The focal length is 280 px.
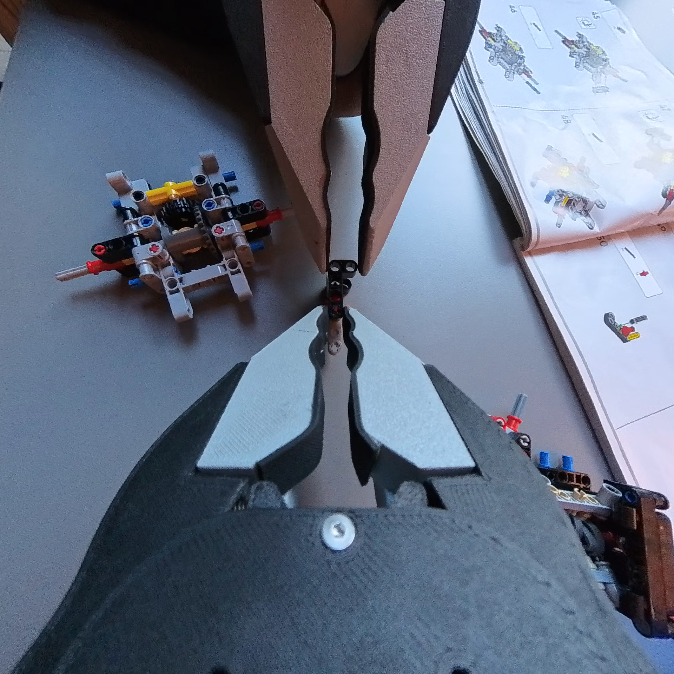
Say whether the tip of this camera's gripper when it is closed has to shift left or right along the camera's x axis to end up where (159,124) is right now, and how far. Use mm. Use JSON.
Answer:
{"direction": "left", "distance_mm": 116}

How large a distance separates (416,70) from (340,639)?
0.163m

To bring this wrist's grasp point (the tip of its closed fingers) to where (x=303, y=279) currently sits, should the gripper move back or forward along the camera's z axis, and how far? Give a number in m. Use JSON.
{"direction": "forward", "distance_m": 0.023}

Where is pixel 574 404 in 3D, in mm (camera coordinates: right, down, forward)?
(155, 44, 184)

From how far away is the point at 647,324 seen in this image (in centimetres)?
20.1

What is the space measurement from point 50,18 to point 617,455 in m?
0.466

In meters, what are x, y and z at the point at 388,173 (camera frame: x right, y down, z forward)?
(0.022, -0.070, 0.121)

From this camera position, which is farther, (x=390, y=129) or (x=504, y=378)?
(x=504, y=378)

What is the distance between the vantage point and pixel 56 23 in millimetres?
190

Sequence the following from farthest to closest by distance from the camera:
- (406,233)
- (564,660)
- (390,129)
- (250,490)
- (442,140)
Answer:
(442,140) > (406,233) > (390,129) > (250,490) > (564,660)

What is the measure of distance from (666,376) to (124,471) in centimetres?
33.7

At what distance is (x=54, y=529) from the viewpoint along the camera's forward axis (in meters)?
0.130

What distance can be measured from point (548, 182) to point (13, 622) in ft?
1.252

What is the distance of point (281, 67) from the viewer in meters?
0.104

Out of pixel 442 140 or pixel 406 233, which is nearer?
pixel 406 233

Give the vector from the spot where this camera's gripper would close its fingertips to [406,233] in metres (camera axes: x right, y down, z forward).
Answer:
(0.048, -0.057, 0.041)

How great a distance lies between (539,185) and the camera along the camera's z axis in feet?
0.662

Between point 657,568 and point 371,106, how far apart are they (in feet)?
0.734

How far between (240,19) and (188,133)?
11.3 cm

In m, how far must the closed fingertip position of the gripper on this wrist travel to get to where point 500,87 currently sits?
0.240

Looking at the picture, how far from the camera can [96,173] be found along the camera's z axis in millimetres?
172

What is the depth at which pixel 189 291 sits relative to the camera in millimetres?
152

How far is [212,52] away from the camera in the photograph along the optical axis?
0.204 metres

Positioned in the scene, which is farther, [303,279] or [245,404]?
[303,279]

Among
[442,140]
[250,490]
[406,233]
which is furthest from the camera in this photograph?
[442,140]

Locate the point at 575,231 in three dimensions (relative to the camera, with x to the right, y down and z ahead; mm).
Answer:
(165, -73, 196)

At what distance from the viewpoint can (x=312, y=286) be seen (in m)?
0.176
